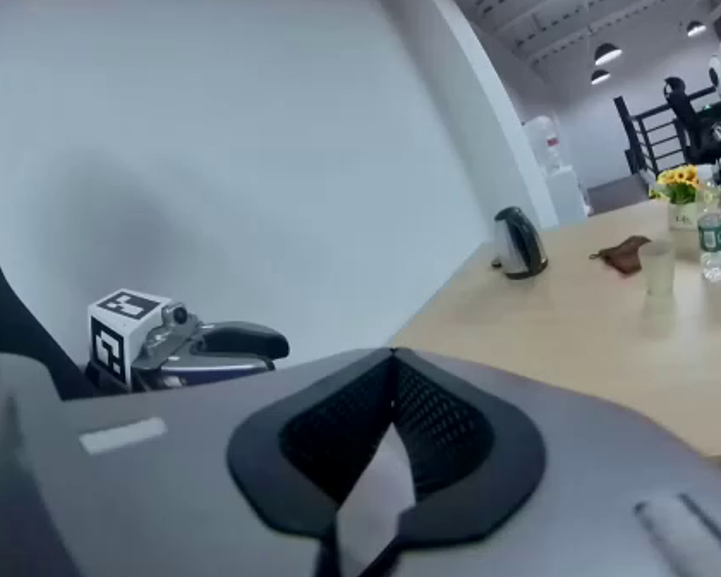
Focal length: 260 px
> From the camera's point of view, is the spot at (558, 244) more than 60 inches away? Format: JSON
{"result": false}
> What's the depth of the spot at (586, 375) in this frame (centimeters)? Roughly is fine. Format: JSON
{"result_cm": 35}
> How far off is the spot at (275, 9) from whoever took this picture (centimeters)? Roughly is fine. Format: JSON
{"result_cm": 64}
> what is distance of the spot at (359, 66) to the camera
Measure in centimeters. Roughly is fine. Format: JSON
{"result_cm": 87}
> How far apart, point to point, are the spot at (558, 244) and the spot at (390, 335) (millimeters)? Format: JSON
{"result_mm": 697}
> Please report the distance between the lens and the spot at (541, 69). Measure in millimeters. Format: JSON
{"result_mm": 3379}
